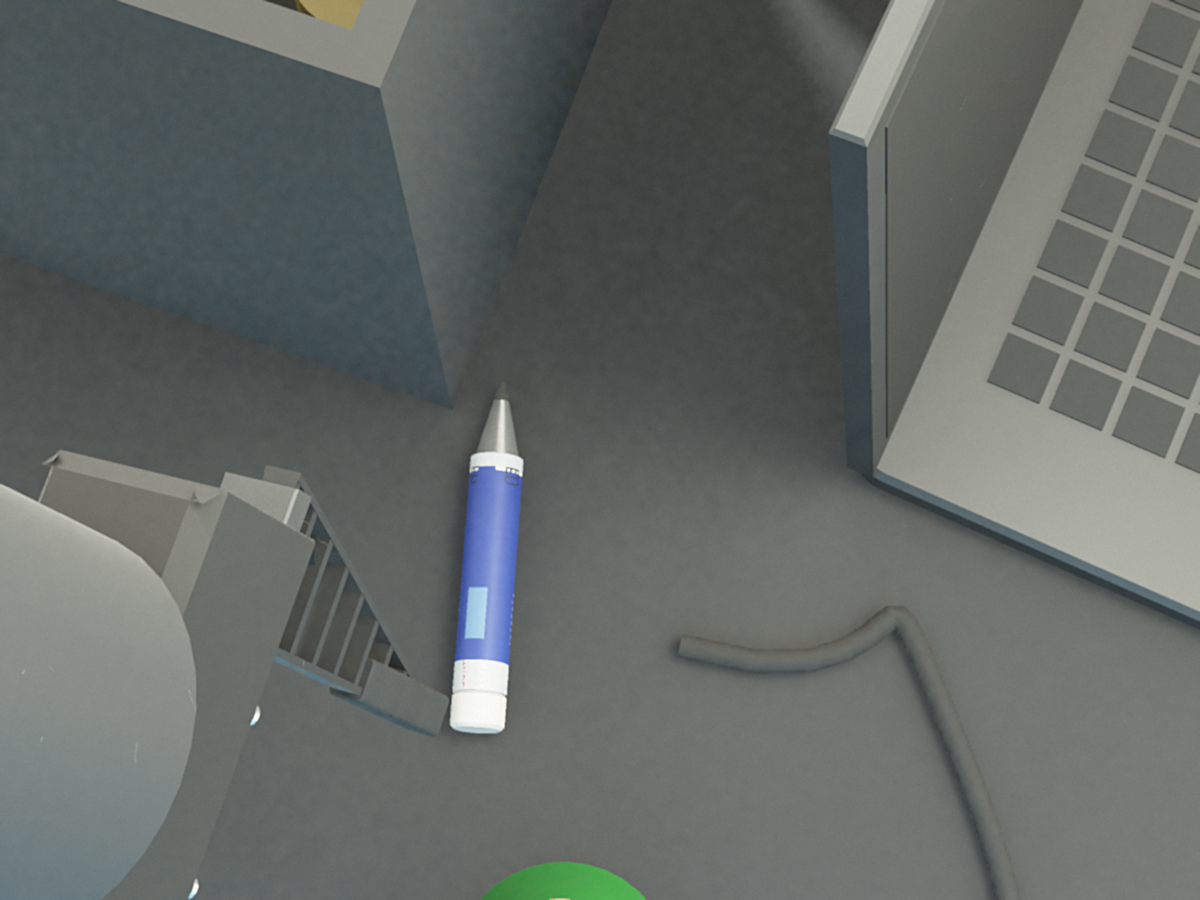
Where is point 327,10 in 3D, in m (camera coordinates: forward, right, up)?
(0.618, -0.076, 0.123)

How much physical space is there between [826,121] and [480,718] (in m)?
0.208

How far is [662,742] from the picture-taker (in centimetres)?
61.1

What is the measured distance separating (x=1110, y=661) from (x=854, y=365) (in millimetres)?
136

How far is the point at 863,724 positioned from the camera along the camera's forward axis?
0.613 m

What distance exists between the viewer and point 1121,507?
0.617 meters

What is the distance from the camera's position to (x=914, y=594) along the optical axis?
0.622 m

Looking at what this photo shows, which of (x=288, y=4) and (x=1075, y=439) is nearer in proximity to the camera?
(x=1075, y=439)

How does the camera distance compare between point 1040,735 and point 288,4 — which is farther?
point 288,4

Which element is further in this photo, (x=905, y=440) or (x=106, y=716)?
(x=905, y=440)

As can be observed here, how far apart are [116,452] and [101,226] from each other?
0.078 m

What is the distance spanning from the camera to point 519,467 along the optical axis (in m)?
0.621

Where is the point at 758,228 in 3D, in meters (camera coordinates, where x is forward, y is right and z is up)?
(0.651, 0.047, 0.065)

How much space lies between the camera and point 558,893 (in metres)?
0.499

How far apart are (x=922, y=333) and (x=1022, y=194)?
7.0cm

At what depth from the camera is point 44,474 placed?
631mm

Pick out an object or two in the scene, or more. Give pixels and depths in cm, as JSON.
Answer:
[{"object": "marker", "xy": [488, 576], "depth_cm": 60.8}]

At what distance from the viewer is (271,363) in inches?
25.20
